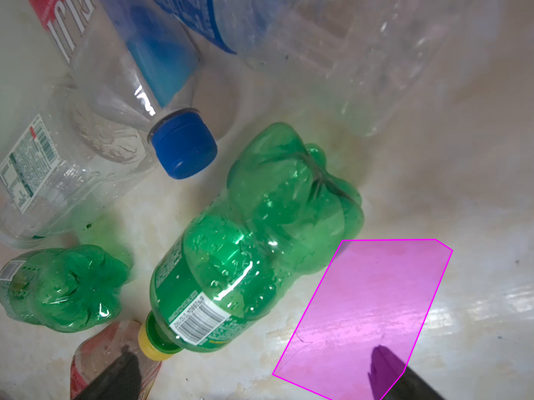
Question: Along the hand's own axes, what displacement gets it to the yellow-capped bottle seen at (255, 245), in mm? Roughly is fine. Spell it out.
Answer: Right by two millimetres, up by thirty-one millimetres, forward by twenty-seven millimetres.

